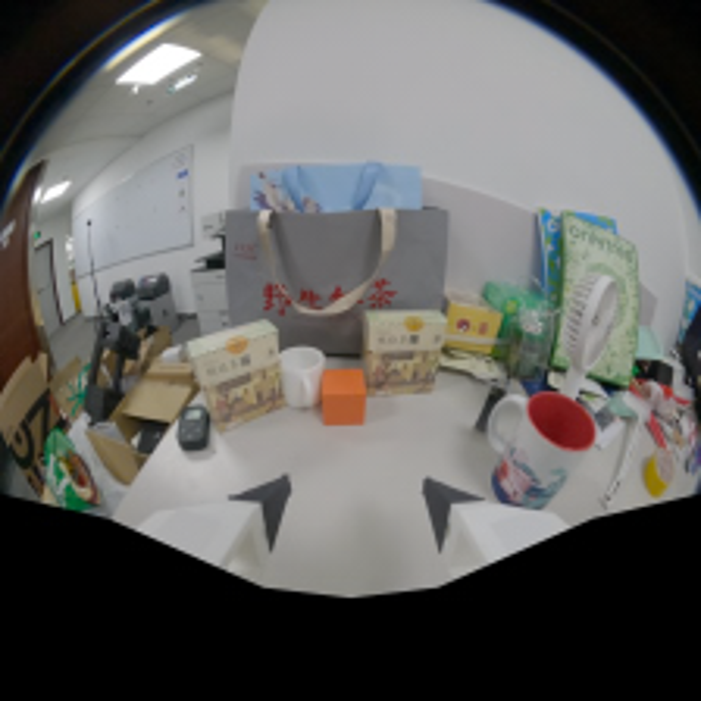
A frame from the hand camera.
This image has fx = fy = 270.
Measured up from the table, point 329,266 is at 17 cm.
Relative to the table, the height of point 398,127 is 42 cm.
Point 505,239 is 21 cm above the table.
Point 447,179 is 31 cm above the table.
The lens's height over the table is 23 cm.
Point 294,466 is 0 cm above the table.
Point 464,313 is 9 cm above the table.
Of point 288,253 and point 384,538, point 384,538 is lower.
